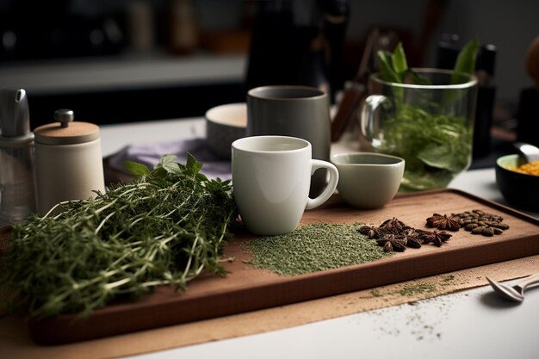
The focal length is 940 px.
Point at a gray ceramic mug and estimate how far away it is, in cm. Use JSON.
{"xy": [293, 120], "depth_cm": 104.1}
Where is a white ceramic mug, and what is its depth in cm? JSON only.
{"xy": [275, 182], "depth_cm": 94.4}
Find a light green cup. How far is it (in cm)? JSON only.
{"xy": [368, 178], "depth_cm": 104.3}
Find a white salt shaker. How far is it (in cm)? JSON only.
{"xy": [67, 161], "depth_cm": 98.3}
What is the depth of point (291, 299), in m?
0.881
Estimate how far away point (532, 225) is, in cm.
101.8
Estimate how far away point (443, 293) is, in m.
0.902
